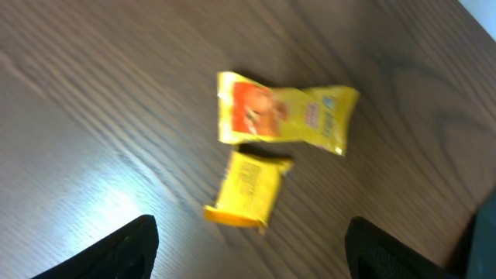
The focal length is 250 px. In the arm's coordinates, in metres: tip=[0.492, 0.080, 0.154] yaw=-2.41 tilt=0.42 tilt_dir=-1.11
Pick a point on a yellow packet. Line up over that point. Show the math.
Yellow packet: at (252, 181)
Going straight down, the gripper lands at: (230, 168)
Gap right in the image ~ 0.021 m
Gap up in the image ~ -0.013 m
Image right, in the arm's axes = (cos(yaw), sin(yaw)) = (cos(-2.41), sin(-2.41)) = (-0.744, -0.668)
Image up, in the arm's axes = (-sin(yaw), cos(yaw)) = (0.668, -0.744)
Move = gap right * image right + gap up * image up = 0.021 * (-0.744, -0.668) + (-0.013) * (0.668, -0.744) = (-0.024, -0.004) m
Goal = tip + move = (0.492, 0.080) + (-0.024, -0.004) = (0.468, 0.076) m
Length of the move = sqrt((-0.024)**2 + (-0.004)**2) = 0.024 m
Lined up already (within 0.02 m)? 0.024 >= 0.02, so no
